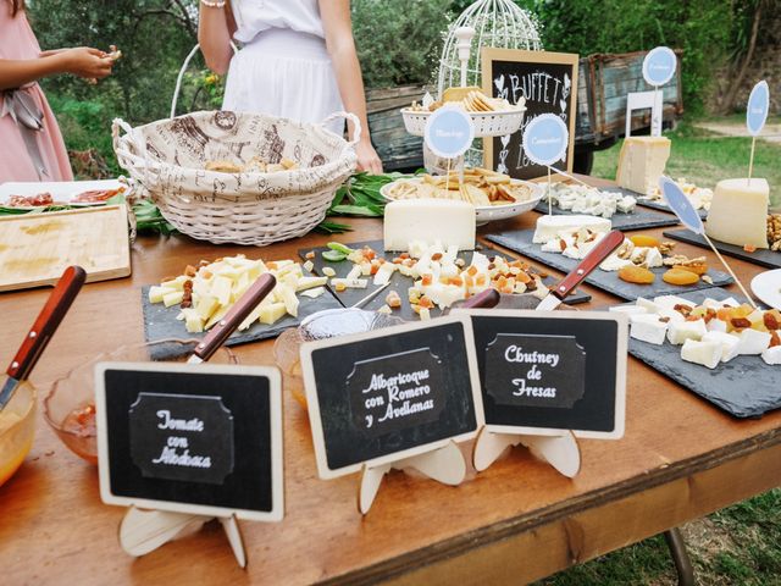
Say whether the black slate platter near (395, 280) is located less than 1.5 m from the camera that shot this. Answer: Yes
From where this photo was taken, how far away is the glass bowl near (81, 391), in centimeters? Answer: 77.6 cm
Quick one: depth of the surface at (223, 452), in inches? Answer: 26.0 in
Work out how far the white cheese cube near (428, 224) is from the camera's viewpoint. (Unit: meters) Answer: 1.205 m
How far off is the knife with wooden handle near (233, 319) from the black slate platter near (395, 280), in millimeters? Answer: 391 mm
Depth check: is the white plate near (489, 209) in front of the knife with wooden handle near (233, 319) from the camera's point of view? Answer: No
